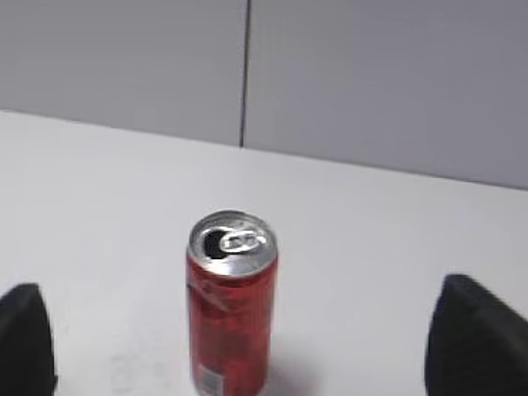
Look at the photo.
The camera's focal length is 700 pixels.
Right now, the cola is 300 millimetres from the gripper tips.
